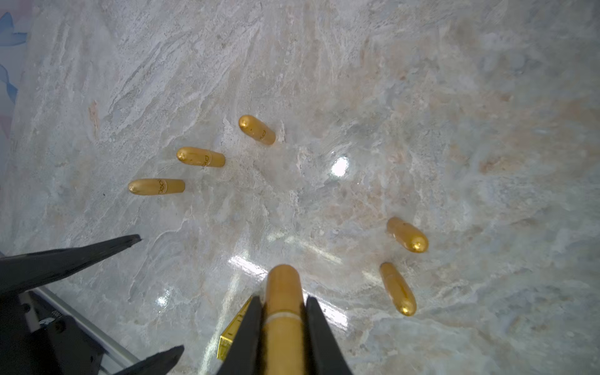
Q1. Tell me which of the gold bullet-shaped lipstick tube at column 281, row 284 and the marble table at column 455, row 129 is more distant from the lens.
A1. the marble table

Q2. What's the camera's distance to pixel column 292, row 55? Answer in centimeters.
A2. 25.6 centimeters

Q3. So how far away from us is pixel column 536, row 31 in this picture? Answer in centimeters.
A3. 19.9 centimeters

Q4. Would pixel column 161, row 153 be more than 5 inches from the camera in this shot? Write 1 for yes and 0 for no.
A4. 1

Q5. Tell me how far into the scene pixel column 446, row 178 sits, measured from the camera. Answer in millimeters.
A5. 220 millimeters

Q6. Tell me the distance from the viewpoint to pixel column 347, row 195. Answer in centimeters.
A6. 24.5 centimeters

